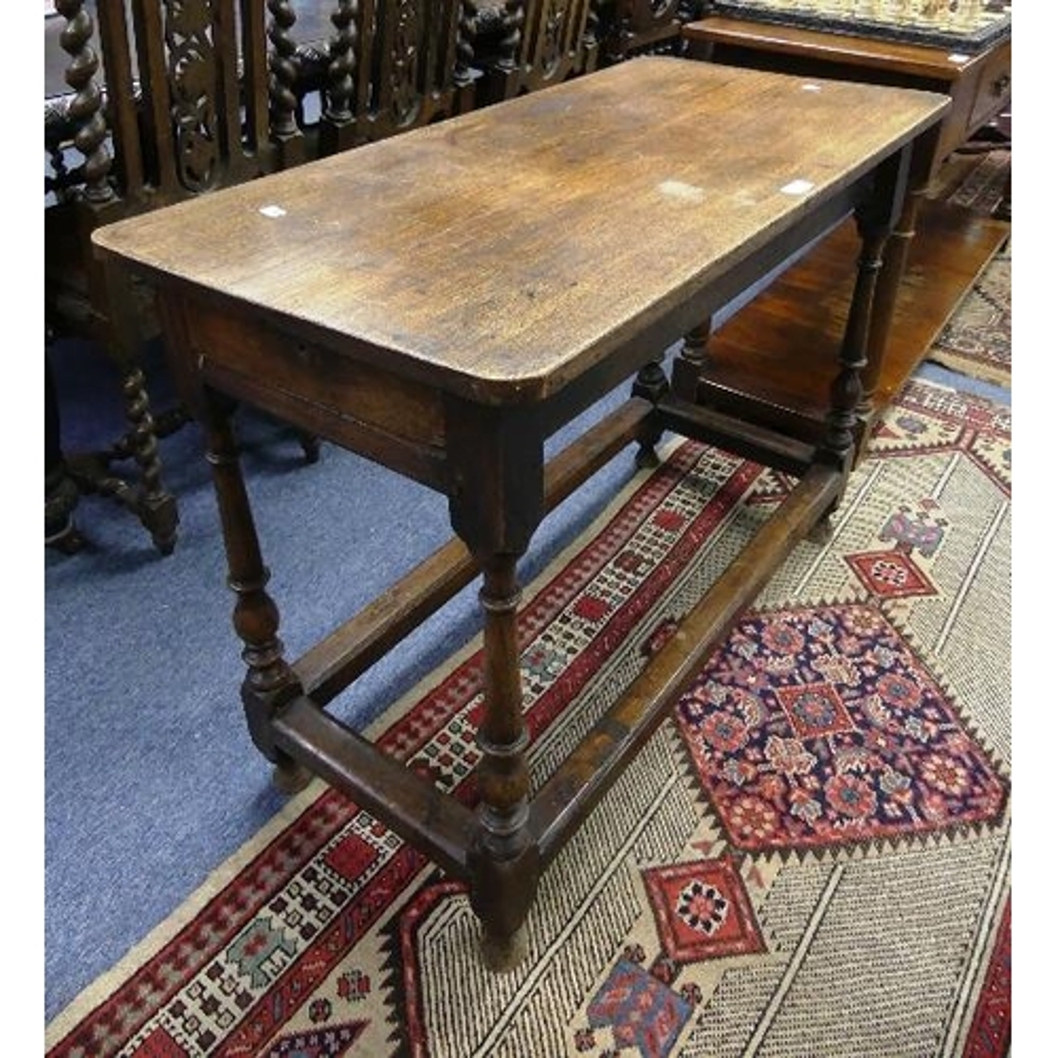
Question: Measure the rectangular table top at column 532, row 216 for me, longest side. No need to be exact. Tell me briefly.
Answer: Physically, the rectangular table top at column 532, row 216 is about 99 cm in length.

